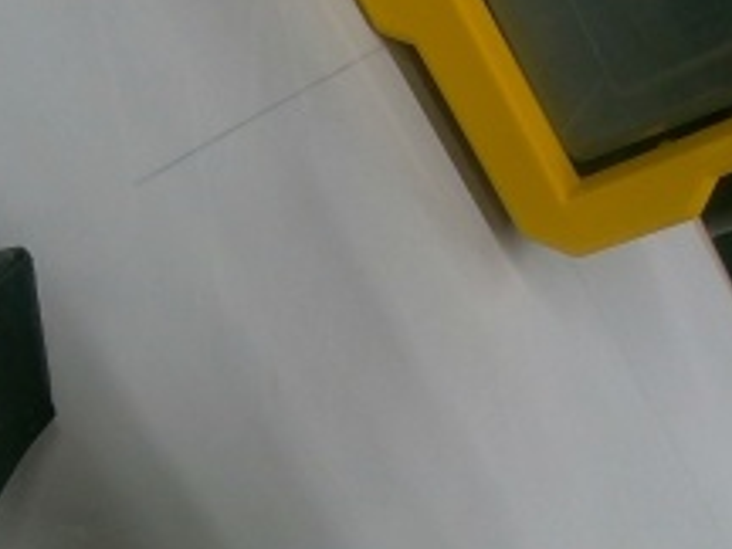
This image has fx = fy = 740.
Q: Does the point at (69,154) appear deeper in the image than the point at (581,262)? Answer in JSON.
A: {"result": false}
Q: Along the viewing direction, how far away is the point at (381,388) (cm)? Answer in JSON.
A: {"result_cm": 15.4}
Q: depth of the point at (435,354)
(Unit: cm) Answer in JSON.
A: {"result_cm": 17.1}
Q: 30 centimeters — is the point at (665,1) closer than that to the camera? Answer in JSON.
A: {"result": true}
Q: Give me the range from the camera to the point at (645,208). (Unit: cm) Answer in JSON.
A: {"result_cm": 18.0}
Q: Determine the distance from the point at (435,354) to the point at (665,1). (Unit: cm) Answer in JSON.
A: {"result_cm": 9.6}
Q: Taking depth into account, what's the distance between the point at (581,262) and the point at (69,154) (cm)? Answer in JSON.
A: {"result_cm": 18.0}
